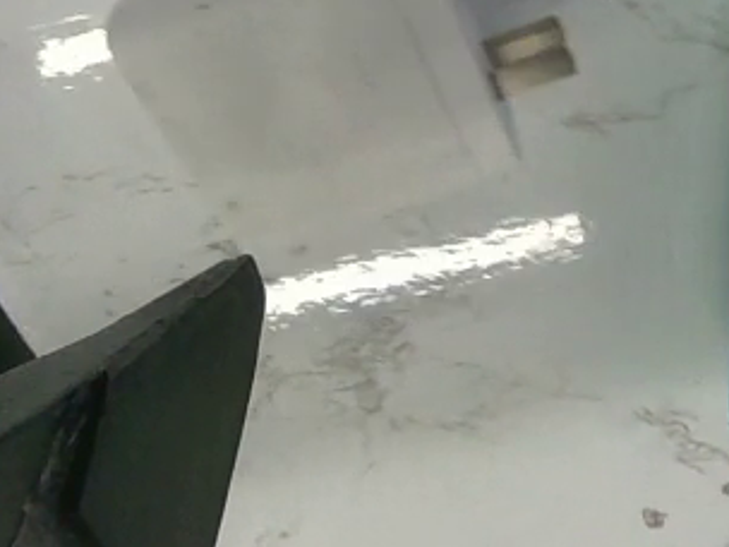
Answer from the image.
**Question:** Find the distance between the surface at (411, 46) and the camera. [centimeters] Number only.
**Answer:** 15

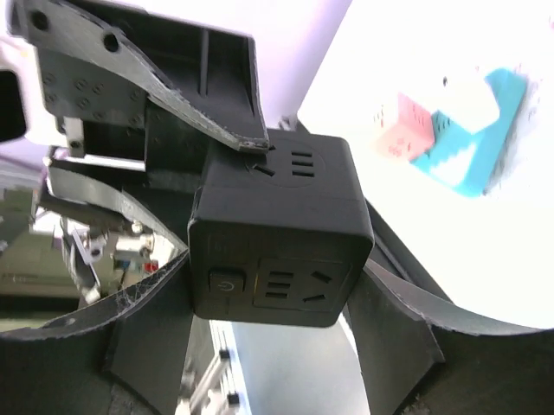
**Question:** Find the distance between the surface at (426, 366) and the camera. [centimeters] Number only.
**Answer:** 7

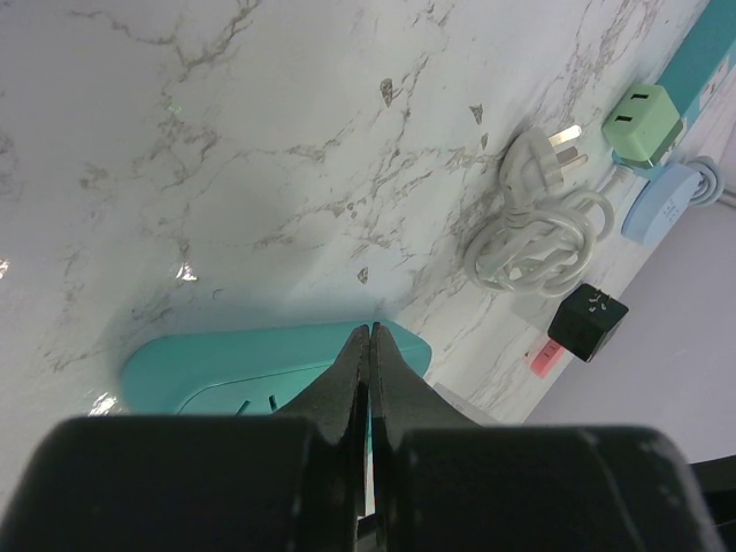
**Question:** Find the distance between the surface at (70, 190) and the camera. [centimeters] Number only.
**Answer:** 11

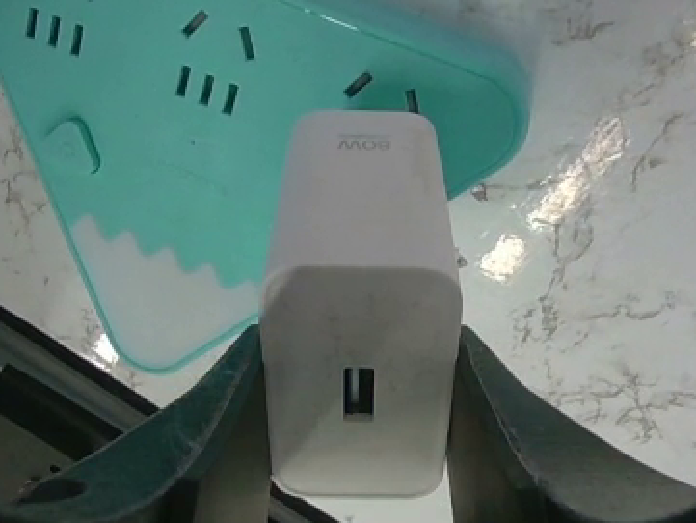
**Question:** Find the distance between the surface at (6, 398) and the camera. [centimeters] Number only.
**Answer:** 33

